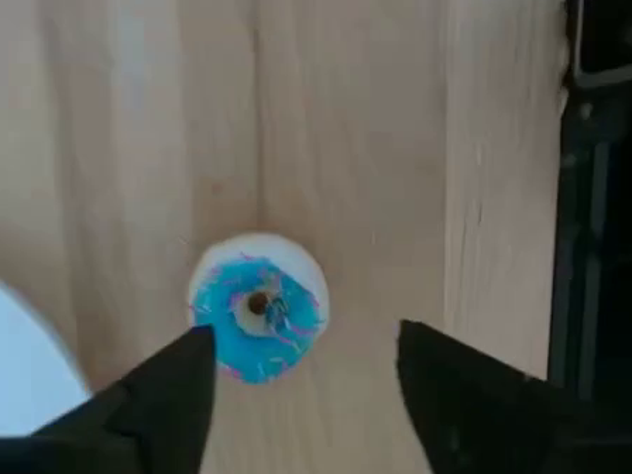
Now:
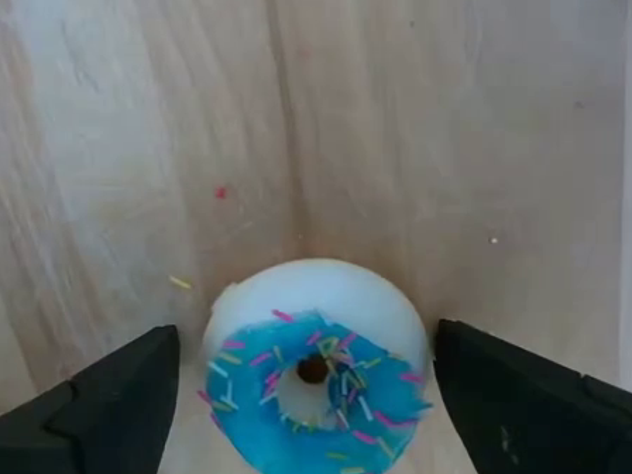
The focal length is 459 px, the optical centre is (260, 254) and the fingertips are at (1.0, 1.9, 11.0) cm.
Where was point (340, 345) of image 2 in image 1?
[276, 279]
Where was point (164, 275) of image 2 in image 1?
[173, 237]
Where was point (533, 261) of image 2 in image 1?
[387, 256]
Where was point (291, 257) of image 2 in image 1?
[252, 228]
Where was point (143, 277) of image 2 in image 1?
[160, 238]
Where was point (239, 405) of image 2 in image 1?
[212, 310]
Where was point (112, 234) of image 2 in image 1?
[146, 210]
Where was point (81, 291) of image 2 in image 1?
[119, 243]
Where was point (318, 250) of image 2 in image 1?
[268, 226]
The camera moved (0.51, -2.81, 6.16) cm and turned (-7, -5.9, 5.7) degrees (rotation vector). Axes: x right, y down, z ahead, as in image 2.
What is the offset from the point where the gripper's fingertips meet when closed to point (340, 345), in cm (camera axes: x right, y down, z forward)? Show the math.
Match in image 1: (276, 279)
Lens distortion: small
Without the rotation = (276, 279) rotated by (7, 5.9, -5.7) degrees = (323, 219)
Shift in y = 219 - 345 = -126 px
Pixels from centre = 219 - 254 = -35 px
Depth = (focal length · move down - pixels from centre · move ahead) / shift = (459 · (-2.81) - (-35) · 6.16) / (-126) = (-1289.79 - (-215.6)) / (-126) = -1074.19 / (-126) = 8.5 cm
Right of the camera = (x - centre x) · depth / focal length = (340 - 260) · 8.5 / 459 = 1.5 cm
Down from the camera = (y - centre y) · depth / focal length = (345 - 254) · 8.5 / 459 = 1.7 cm
From the fingertips = (right, down, depth) - fingertips = (1.5, 1.7, 8.5) - (1.0, 1.9, 11.0) = (0.5, -0.2, -2.5) cm
Between the fingers? maybe
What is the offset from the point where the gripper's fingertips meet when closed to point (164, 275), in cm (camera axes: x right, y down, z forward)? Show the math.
Match in image 1: (173, 237)
Lens distortion: small
Without the rotation = (173, 237) rotated by (7, 5.9, -5.7) degrees = (216, 187)
Shift in y = 187 - 275 = -88 px
Pixels from centre = 187 - 254 = -67 px
Depth = (focal length · move down - pixels from centre · move ahead) / shift = (459 · (-2.81) - (-67) · 6.16) / (-88) = (-1289.79 - (-412.72)) / (-88) = -877.07 / (-88) = 10.0 cm
Right of the camera = (x - centre x) · depth / focal length = (164 - 260) · 10.0 / 459 = -2.1 cm
Down from the camera = (y - centre y) · depth / focal length = (275 - 254) · 10.0 / 459 = 0.5 cm
From the fingertips = (right, down, depth) - fingertips = (-2.1, 0.5, 10.0) - (1.0, 1.9, 11.0) = (-3.1, -1.4, -1.0) cm
Between the fingers? maybe
